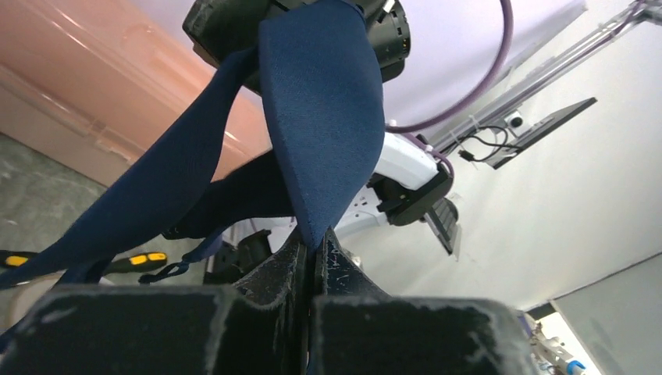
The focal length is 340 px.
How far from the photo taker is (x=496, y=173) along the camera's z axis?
1225mm

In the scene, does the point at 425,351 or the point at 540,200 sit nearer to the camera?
the point at 425,351

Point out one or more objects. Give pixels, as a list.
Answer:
- blue fabric (320, 117)

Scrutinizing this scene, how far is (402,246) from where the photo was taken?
1.48 meters

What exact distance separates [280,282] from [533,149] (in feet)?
4.32

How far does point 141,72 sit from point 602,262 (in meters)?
2.40

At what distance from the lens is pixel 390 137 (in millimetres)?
422

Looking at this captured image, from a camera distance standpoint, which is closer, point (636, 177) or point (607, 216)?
point (636, 177)

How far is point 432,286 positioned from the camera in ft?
5.83

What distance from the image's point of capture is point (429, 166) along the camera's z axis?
0.47 metres

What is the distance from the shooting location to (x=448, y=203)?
1077 millimetres

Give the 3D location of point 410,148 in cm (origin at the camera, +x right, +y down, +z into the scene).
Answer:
(10.6, -5.4, 44.8)

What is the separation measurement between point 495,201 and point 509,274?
710 mm

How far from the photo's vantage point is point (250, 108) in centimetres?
66.5

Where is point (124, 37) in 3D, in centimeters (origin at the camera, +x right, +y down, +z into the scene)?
(-29.4, -21.7, 47.7)

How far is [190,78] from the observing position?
1.819ft

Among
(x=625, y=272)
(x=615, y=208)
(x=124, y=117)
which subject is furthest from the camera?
(x=625, y=272)

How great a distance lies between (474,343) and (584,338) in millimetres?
2685
